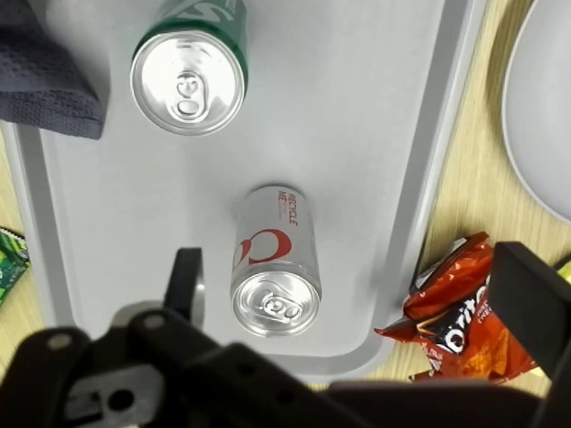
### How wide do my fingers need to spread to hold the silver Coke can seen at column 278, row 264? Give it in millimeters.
Around 52 millimeters, I'd say.

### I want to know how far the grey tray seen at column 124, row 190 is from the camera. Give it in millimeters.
About 406 millimeters from the camera.

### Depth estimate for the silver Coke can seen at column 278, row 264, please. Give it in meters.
Estimated at 0.316 meters.

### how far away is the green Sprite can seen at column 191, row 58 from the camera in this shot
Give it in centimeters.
24.4 centimeters.

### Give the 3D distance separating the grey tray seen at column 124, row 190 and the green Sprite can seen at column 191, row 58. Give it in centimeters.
Around 18.4 centimeters, point to point.

